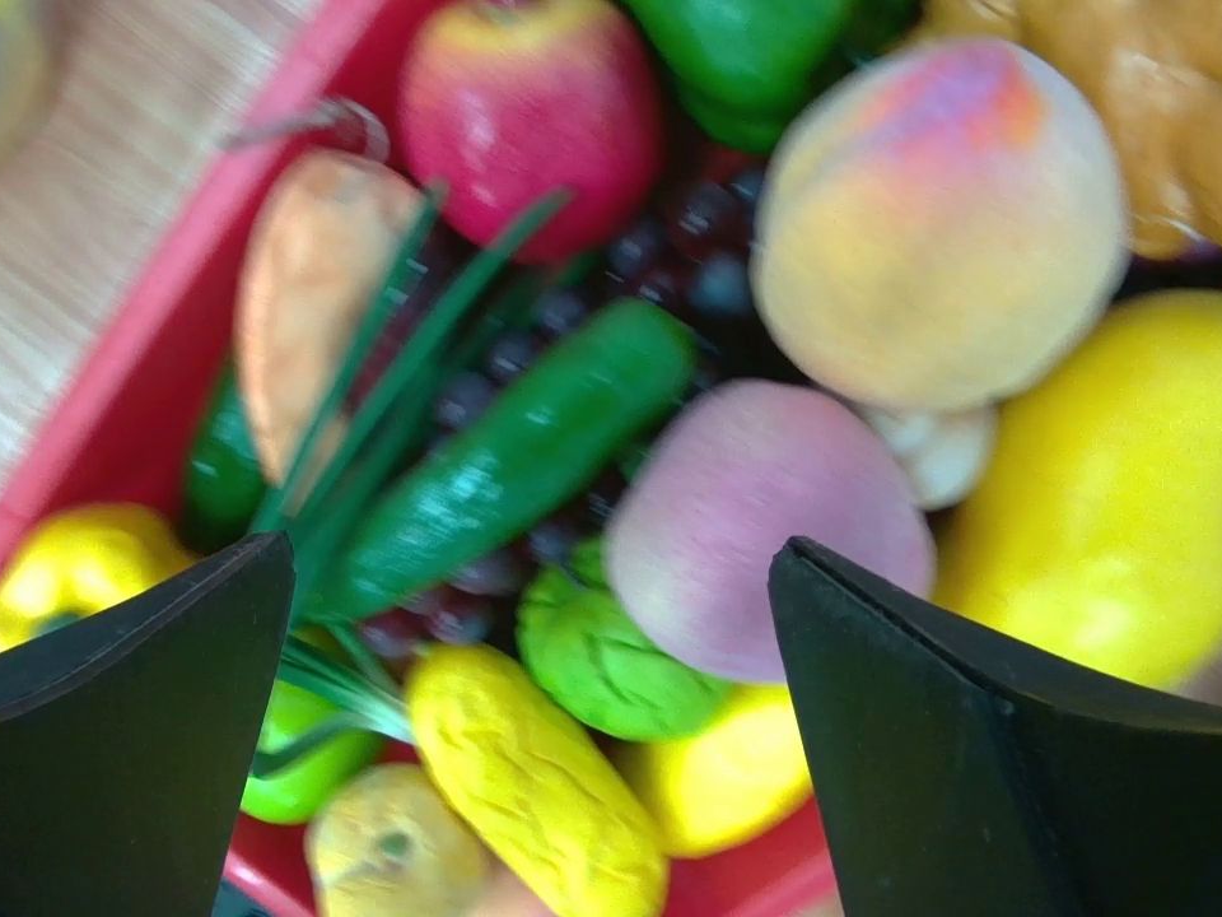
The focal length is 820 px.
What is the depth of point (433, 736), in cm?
26.3
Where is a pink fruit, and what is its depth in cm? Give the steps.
Pixel: (755, 525)
Edges: (625, 609), (891, 449)
Size in pixels = sqrt((891 - 625)**2 + (609 - 449)**2) = 310 px
Physical size ~ 7.3 cm
Distance from the camera = focal length * physical size / size in pixels = 820 * 7.3 / 310 = 19.3 cm
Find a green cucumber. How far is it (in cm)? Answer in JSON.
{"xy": [518, 460], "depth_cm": 20.8}
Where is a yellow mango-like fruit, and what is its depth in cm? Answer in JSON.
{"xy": [1130, 488], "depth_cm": 19.2}
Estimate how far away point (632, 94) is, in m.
0.213
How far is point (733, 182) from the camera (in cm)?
23.3
